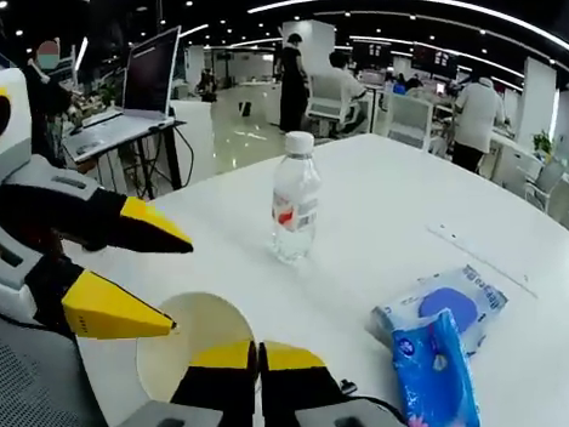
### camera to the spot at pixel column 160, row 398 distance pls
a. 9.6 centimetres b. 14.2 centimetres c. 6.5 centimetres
a. 9.6 centimetres

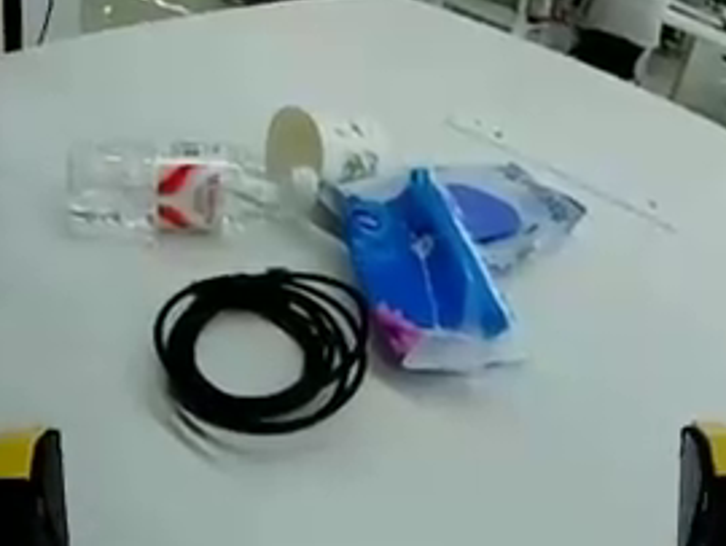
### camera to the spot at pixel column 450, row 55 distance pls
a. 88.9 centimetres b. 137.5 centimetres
a. 88.9 centimetres

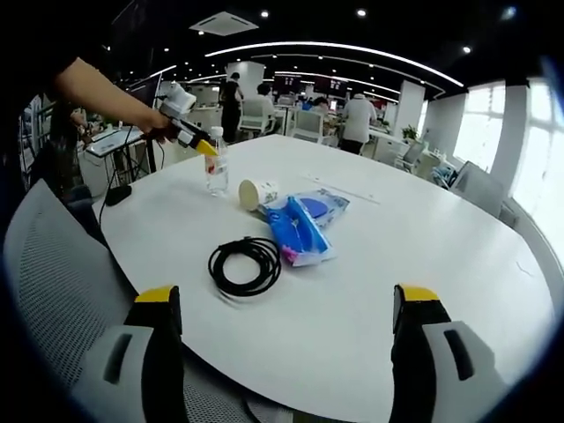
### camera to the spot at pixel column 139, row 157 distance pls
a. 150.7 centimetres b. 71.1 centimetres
a. 150.7 centimetres

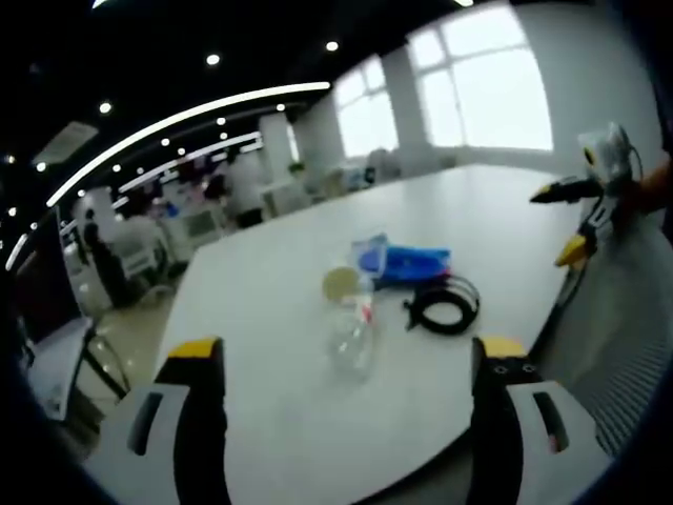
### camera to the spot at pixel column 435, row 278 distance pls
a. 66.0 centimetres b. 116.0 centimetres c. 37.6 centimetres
c. 37.6 centimetres

